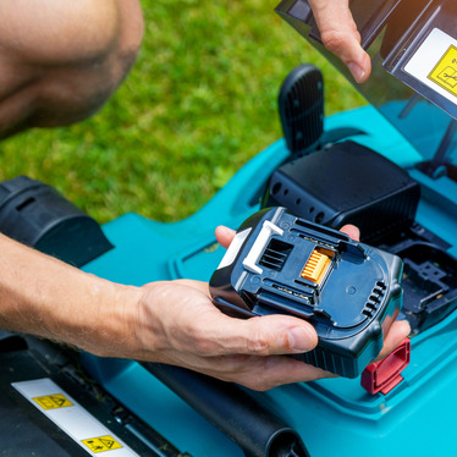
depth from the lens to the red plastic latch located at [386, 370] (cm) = 82
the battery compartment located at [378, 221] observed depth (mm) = 889
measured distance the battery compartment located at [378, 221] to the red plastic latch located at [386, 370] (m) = 0.12
